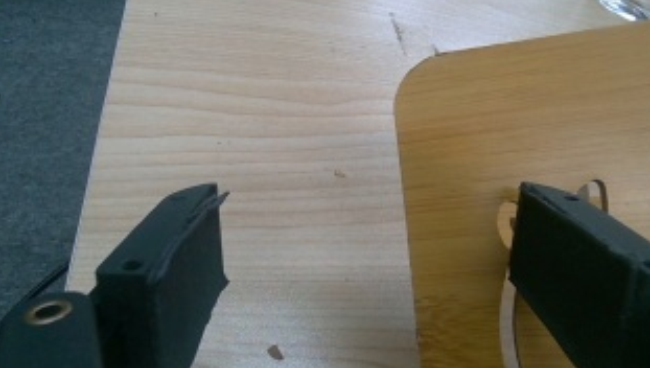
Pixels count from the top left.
Operator: Please tell me the depth of the point at (109, 90) as seen from the camera. (in centimetres)
Robot: About 19.1 centimeters.
Operator: How much farther into the scene does the point at (406, 341) lie than the board at (523, 103), in centimetres?
Robot: About 4.2 centimeters.
Operator: What's the camera depth reading for the point at (49, 21), in centimetres?
Robot: About 119.0 centimeters.
Operator: Which is nearer in depth, the point at (224, 291) or the point at (134, 168)?
Robot: The point at (224, 291).
